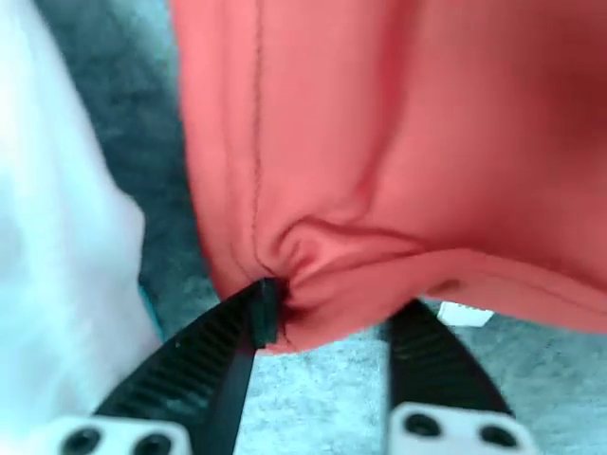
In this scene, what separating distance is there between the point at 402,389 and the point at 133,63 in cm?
10.3

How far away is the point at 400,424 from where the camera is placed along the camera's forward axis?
7.3 centimetres

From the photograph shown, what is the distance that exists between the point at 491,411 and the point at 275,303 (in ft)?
0.204

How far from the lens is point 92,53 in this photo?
0.374 feet

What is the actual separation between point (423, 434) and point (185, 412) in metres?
0.043

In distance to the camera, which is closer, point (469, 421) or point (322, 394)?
point (469, 421)

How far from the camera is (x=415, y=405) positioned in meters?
0.078

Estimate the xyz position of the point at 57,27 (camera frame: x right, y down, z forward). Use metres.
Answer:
(-0.059, -0.049, 0.110)

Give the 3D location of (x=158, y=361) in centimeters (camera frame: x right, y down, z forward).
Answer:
(-2.9, 3.0, 9.4)

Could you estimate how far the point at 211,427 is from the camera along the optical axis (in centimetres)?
8.0

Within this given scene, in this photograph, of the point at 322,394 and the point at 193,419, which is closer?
the point at 193,419

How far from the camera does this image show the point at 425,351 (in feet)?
0.308

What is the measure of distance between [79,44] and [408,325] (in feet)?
0.360

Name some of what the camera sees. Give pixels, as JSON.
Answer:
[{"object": "small white tag", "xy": [466, 311]}]

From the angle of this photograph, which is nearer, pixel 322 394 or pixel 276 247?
pixel 276 247

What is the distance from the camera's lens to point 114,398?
0.274 ft

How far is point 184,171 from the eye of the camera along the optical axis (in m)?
0.133

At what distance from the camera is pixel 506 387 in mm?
163
